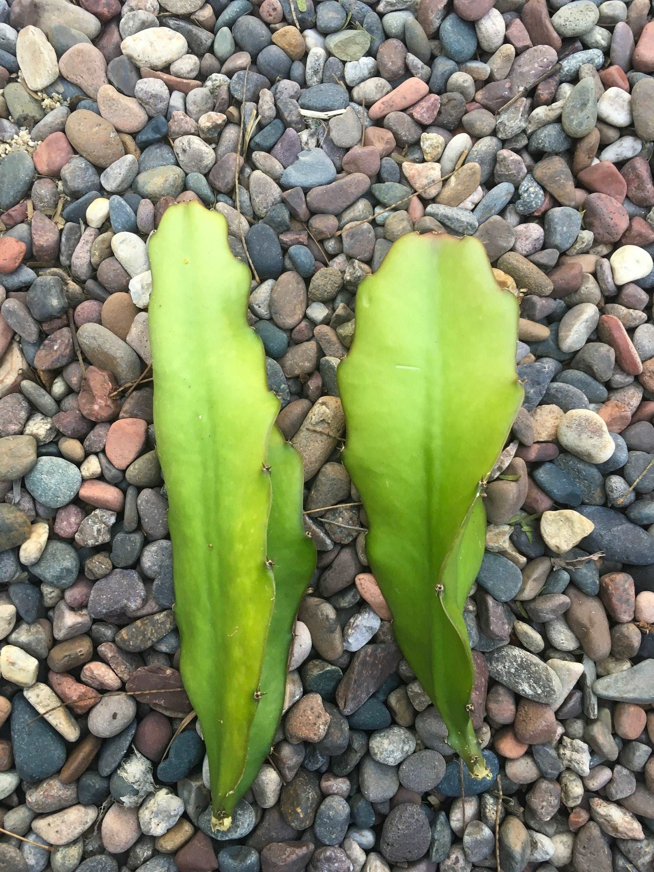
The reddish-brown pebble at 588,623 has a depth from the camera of 33.6 centimeters.
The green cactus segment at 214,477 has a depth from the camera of 28.9 centimeters.
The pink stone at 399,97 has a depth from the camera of 36.6 centimeters.
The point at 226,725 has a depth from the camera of 27.7 centimeters.
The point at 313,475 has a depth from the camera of 33.9 centimeters.
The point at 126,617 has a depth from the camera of 33.3 centimeters.
